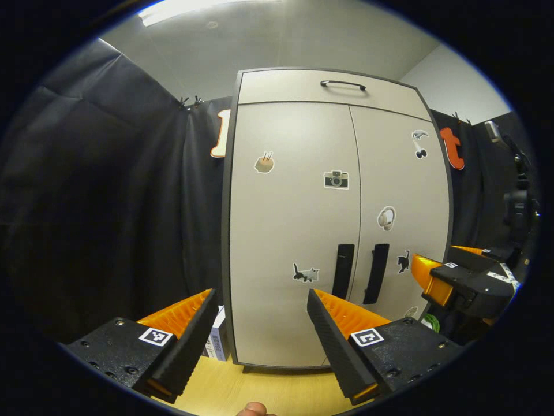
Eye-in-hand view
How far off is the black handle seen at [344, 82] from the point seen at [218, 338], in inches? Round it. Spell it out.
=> Thirty-six inches
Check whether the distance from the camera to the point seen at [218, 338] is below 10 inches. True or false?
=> False
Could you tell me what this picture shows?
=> A wide-angle view shows a pale cabinet with two doors, a top drawer and several stickers, with black and orange gripper parts in front of it.
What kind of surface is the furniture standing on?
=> It stands on a light, yellowish wood-coloured surface.
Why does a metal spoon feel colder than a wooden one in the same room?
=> Metal conducts heat away from your hand faster than wood does.
